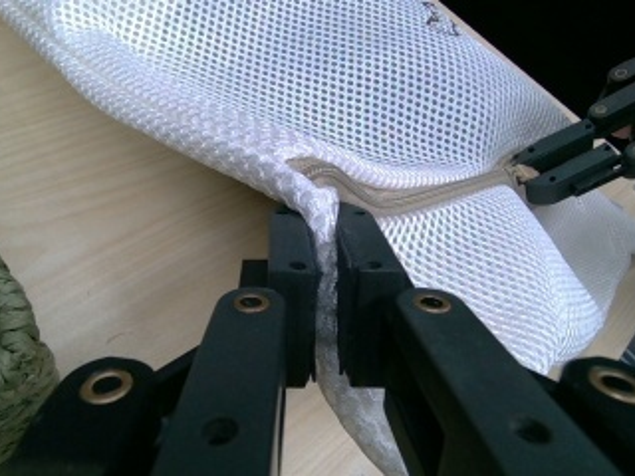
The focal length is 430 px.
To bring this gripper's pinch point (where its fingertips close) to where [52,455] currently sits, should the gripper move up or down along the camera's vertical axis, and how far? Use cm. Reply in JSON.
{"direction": "down", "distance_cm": 1.9}

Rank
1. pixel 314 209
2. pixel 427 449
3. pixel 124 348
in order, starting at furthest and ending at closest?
pixel 124 348, pixel 314 209, pixel 427 449

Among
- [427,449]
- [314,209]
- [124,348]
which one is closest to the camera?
[427,449]

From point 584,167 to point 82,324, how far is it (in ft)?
0.828

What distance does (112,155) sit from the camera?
0.239 meters

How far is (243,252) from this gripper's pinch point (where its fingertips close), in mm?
131

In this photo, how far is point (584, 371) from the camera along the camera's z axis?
0.208 ft

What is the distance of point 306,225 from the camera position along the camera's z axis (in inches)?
3.97

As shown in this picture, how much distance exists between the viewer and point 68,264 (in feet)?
0.647

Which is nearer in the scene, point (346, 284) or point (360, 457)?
point (346, 284)

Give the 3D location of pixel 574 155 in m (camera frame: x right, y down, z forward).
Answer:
(0.134, -0.043, 0.234)

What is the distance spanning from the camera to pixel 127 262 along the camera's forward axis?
8.22 inches

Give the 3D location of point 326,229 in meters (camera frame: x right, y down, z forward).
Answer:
(0.002, -0.002, 0.101)

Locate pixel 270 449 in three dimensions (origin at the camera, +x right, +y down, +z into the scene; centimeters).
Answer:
(-0.5, 2.3, 4.7)

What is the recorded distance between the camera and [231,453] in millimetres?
46

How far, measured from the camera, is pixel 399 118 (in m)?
0.210

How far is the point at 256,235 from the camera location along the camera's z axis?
0.246 meters

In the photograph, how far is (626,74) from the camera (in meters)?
0.234

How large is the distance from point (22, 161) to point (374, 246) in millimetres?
215

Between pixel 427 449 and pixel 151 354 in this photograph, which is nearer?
pixel 427 449

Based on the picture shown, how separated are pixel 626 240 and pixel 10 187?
426 millimetres

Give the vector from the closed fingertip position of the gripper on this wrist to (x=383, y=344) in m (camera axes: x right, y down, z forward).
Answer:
(0.011, 0.014, -0.028)

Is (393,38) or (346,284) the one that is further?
(393,38)

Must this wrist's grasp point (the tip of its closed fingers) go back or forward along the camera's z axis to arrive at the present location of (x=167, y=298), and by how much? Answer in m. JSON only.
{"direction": "forward", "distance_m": 0.094}

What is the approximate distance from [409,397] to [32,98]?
271mm

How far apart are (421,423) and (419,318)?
18 millimetres

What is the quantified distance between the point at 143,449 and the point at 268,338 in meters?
0.023
